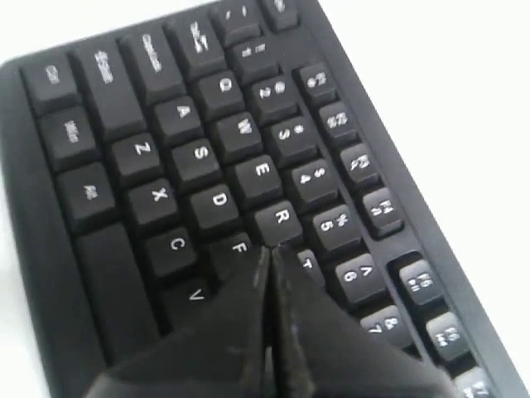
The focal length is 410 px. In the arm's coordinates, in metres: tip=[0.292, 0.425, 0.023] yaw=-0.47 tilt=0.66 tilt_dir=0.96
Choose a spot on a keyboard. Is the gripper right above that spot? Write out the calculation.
Keyboard: pixel (171, 140)
Spot straight below the gripper: (261, 298)
Offset right in the image ~ -0.034 m
Offset up in the image ~ 0.056 m
Image right, in the arm's axes = (cos(yaw), sin(yaw)) = (cos(-0.47), sin(-0.47)) = (0.892, -0.453)
Image up, in the arm's axes = (-sin(yaw), cos(yaw)) = (0.453, 0.892)
Move = offset right * image right + offset up * image up = -0.034 * (0.892, -0.453) + 0.056 * (0.453, 0.892) = (-0.005, 0.065) m
Goal = tip + move = (0.292, 0.425) + (-0.005, 0.065) = (0.287, 0.490) m
Distance to move = sqrt((-0.005)**2 + 0.065**2) = 0.065 m
Lined up (within 0.02 m)? 0.065 >= 0.02, so no
